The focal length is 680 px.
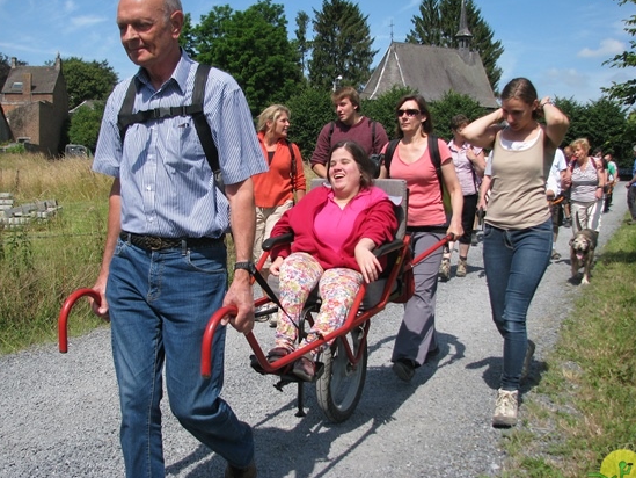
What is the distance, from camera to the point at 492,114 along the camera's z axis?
4581 mm

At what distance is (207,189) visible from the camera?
9.21 ft

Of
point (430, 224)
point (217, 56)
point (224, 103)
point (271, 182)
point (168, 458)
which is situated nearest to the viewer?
point (224, 103)

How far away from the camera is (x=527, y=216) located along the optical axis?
457cm

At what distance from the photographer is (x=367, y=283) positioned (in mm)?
3816

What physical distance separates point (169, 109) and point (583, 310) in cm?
602

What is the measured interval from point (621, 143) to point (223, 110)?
9.93 m

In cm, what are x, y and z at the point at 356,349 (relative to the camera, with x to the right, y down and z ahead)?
(25, 72, 447)

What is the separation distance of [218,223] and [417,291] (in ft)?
8.83

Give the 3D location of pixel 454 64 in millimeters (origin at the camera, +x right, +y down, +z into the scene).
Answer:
(14800, -18896, 74039)

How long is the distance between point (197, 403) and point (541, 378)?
3284mm

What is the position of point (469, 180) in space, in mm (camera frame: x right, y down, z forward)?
(2170, -838, 9811)

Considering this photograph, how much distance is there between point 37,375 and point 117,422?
119 cm

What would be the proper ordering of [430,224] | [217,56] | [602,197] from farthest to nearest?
1. [217,56]
2. [602,197]
3. [430,224]

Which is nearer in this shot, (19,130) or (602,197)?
(602,197)

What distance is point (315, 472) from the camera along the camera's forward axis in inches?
145

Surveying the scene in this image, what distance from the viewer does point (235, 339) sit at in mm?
6141

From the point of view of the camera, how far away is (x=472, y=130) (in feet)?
15.4

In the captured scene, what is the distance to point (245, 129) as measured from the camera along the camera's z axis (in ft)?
9.22

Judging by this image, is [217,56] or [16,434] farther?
[217,56]

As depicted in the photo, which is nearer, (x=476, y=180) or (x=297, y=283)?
(x=297, y=283)

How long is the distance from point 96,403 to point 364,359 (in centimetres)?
181

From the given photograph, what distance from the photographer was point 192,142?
9.02 feet
